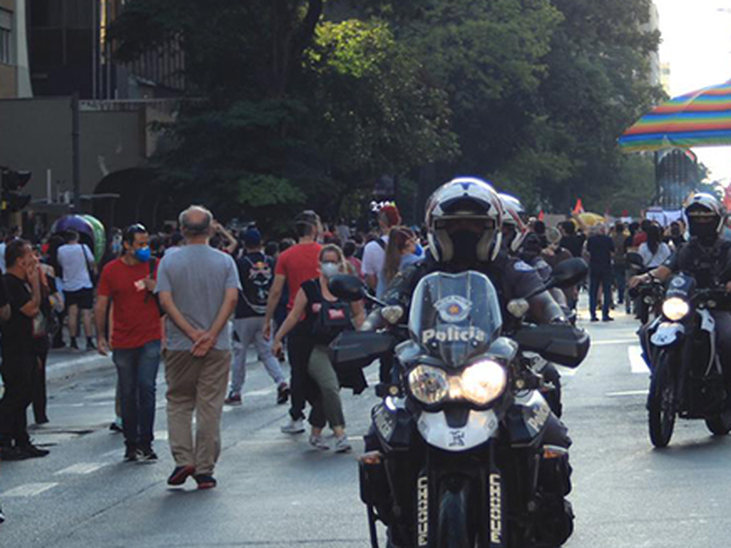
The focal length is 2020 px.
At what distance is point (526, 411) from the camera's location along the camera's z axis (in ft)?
23.0

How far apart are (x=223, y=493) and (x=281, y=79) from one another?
3342 cm

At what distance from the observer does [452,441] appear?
674cm

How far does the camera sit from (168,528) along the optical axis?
11.1 m

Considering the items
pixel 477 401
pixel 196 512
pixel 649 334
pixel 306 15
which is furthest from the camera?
pixel 306 15

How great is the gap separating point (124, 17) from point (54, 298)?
25.0 metres

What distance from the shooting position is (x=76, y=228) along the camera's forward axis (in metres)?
30.7

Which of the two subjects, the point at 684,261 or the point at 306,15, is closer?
the point at 684,261

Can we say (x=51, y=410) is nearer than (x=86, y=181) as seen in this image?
Yes

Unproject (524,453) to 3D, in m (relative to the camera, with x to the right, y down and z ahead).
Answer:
(0.56, 0.63, 7.05)

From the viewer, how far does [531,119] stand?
63972 millimetres

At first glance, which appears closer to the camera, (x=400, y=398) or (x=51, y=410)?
(x=400, y=398)

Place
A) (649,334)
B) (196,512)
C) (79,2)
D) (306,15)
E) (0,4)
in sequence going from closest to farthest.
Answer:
1. (196,512)
2. (649,334)
3. (306,15)
4. (0,4)
5. (79,2)

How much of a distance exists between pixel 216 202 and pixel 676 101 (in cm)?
1890

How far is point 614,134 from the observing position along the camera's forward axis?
244 ft

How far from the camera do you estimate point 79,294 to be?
28.9 metres

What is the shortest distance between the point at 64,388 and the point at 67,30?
43041 mm

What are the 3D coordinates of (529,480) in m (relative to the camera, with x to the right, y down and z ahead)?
(0.58, 0.73, 7.07)

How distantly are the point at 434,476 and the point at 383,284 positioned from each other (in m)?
12.8

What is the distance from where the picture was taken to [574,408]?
1779 cm

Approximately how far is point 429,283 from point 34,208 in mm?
34468

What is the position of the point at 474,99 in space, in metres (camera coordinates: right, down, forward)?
(3.29, -5.28, 60.90)

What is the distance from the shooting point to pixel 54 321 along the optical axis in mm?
29250
